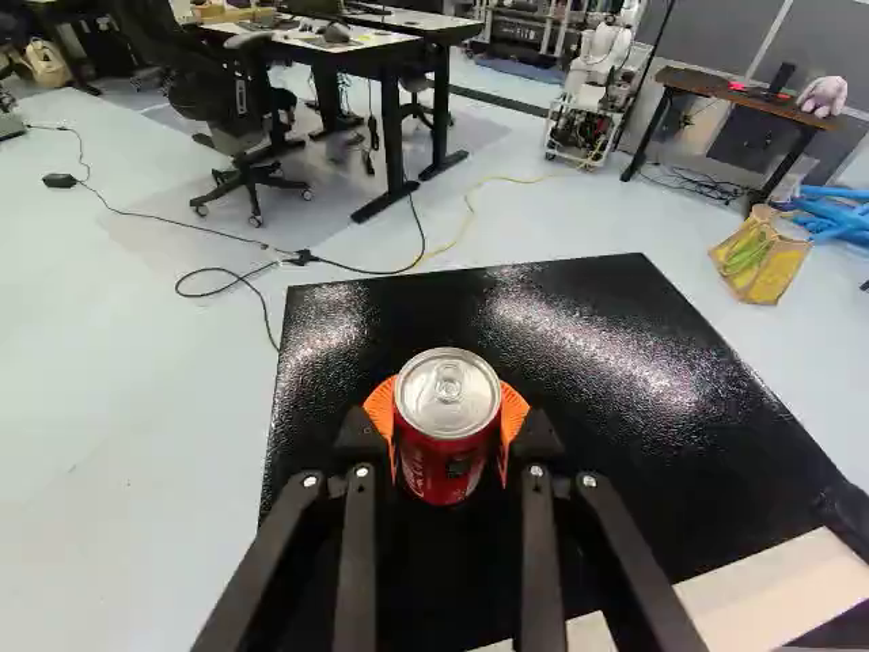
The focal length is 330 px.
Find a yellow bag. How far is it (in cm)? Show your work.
Pixel: (758, 261)
Edges: (736, 232), (788, 284)
Size in the image = sqrt((788 - 736)^2 + (284 - 232)^2) = 74 px
Real size: about 38.9 cm
Depth = focal length * real size / size in the image = 330 * 38.9 / 74 = 173.5 cm
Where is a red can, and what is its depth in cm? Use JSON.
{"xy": [448, 387], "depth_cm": 17.3}
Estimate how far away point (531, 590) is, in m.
0.088
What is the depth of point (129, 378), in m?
1.143
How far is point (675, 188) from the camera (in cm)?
246.9
